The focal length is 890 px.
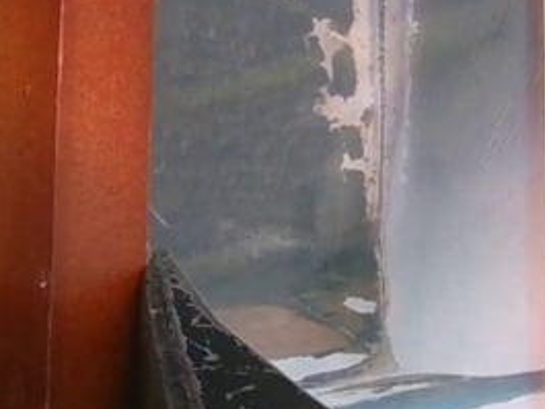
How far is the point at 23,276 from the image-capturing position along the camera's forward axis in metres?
0.116

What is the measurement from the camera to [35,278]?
0.115 metres

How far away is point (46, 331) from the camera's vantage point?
0.376ft

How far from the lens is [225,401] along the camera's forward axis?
86 mm

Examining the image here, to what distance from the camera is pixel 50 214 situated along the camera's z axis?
11.3cm

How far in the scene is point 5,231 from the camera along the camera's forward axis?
0.385ft
